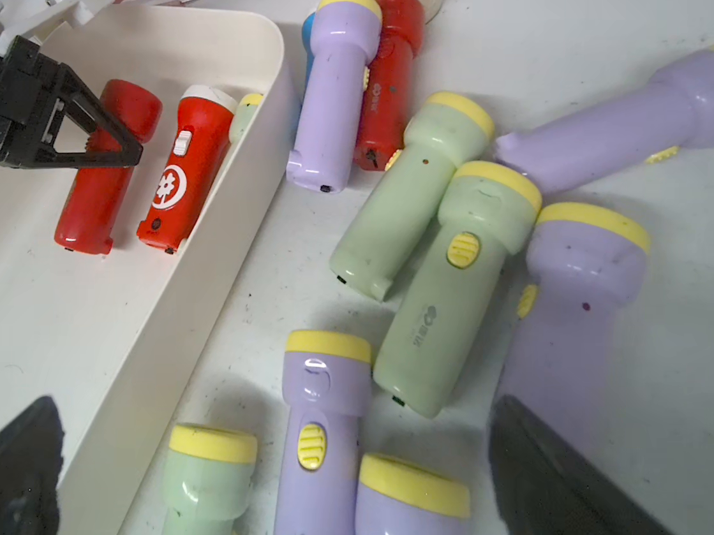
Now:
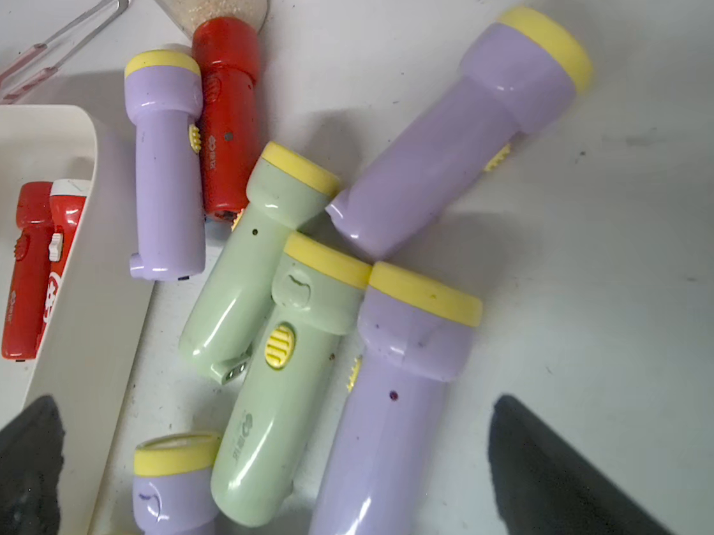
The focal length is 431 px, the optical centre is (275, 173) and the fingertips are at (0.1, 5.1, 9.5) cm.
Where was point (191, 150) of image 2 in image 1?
[361, 86]
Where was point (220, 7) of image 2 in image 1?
out of view
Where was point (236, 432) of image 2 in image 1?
[415, 323]
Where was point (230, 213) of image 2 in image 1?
[373, 153]
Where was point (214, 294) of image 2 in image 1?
[380, 204]
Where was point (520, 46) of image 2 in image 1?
out of view
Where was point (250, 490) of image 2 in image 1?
[432, 374]
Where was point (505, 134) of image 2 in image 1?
[680, 137]
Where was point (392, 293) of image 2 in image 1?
[581, 220]
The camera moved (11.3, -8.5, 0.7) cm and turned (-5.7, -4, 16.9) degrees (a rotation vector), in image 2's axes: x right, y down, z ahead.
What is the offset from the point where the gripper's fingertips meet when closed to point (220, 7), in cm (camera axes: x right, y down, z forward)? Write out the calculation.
In image 1: out of view, so can't triangulate
Depth by eye ≈ 28.8 cm
Right of the camera ≈ -3.7 cm
Down from the camera ≈ -10.3 cm
Offset = (right, down, depth) − fingertips = (-3.7, -10.3, 28.8) − (0.1, 5.1, 9.5) = (-3.8, -15.4, 19.3) cm
Between the fingers? no
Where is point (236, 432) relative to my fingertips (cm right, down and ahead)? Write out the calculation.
In image 1: (415, 323)
Lens distortion: small
Corrected for the turn = (415, 323) rotated by (5.7, 4, -16.9) degrees = (477, 229)
Parallax in x = 477 − 236 = 241 px
Pixels from centre = 477 − 275 = 202 px
Depth = (focal length × move right − pixels from centre × move ahead) / parallax = (431 × 11.3 − 202 × 0.7) / 241 = (4870.3 − 141.4) / 241 = 4728.9 / 241 = 19.6 cm
Right of the camera ≈ -1.8 cm
Down from the camera ≈ 11.0 cm
Offset = (right, down, depth) − fingertips = (-1.8, 11.0, 19.6) − (0.1, 5.1, 9.5) = (-1.9, 5.9, 10.1) cm
Between the fingers? no
